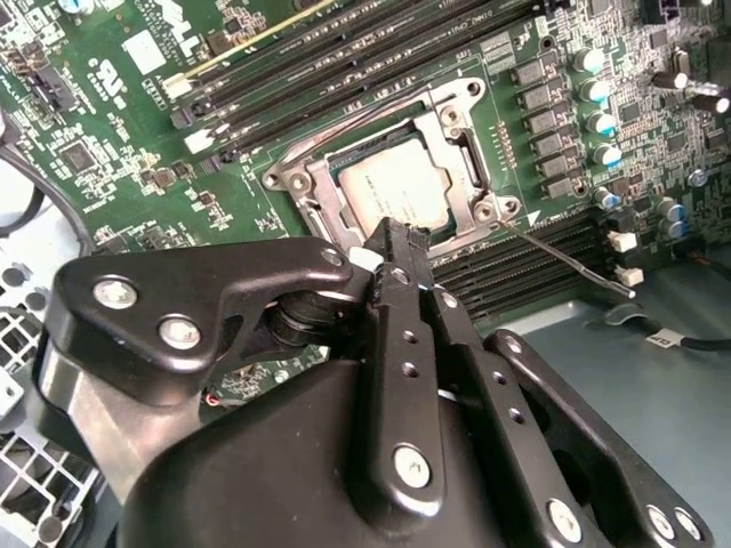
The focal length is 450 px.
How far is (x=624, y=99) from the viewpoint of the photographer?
0.188m

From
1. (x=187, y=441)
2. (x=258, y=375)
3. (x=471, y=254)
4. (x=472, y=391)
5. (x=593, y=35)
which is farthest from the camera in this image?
(x=258, y=375)

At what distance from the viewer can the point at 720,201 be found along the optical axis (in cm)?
20.9

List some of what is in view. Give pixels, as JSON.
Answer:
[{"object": "thin metal lever", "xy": [570, 259]}]

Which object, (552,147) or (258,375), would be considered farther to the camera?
(258,375)

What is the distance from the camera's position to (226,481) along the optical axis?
0.185ft

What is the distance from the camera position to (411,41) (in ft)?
0.575

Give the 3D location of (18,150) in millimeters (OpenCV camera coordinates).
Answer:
(-152, -54, 197)

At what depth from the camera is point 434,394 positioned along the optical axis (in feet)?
0.265

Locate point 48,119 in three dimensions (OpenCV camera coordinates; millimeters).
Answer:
(-135, -65, 191)

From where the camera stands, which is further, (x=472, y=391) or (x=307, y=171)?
(x=307, y=171)

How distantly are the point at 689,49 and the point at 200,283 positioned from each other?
0.208m

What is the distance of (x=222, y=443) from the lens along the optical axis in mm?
61

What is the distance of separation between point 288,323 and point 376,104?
4.61 inches

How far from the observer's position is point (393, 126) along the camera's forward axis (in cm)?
18.6

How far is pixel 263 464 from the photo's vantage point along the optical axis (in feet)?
0.200

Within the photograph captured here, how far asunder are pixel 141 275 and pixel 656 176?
8.56 inches
